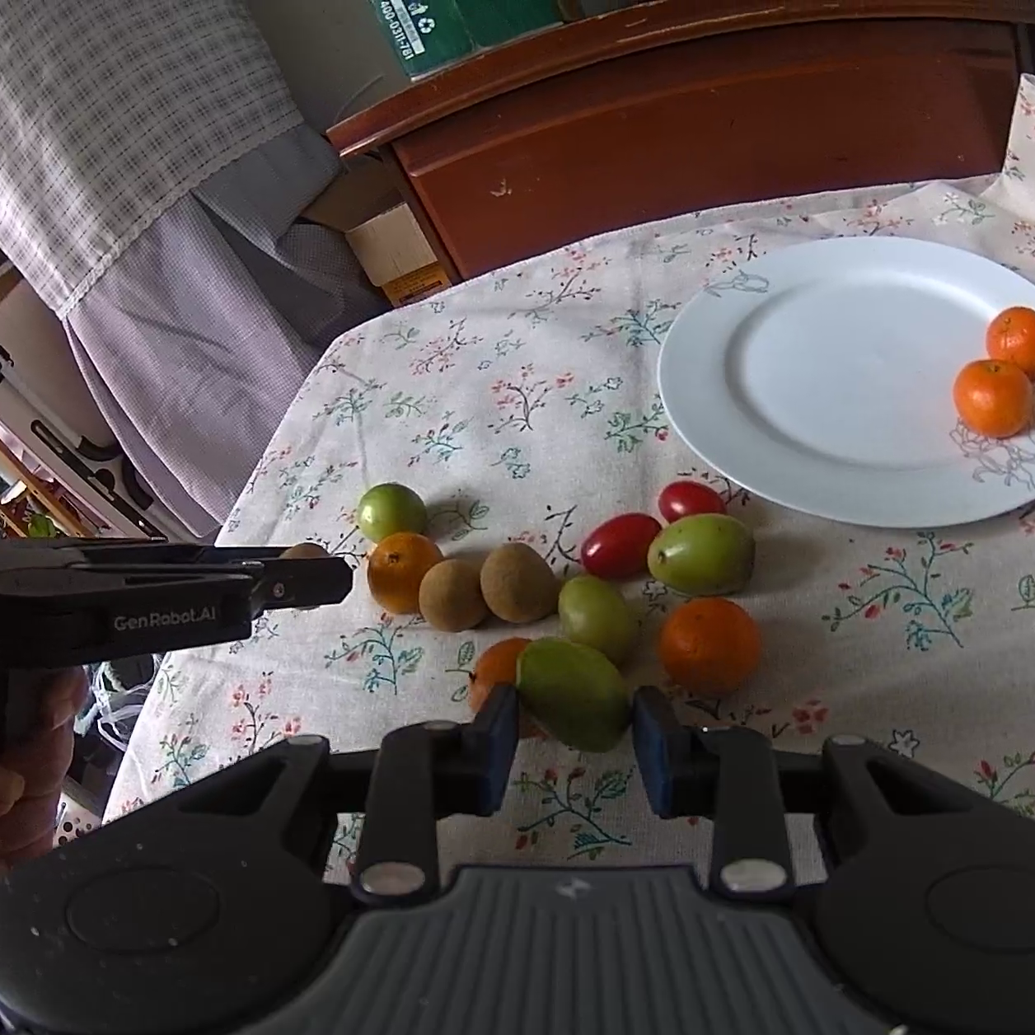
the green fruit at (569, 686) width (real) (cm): 2
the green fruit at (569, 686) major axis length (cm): 3
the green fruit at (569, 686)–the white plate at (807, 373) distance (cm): 19
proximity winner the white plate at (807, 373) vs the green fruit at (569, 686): green fruit
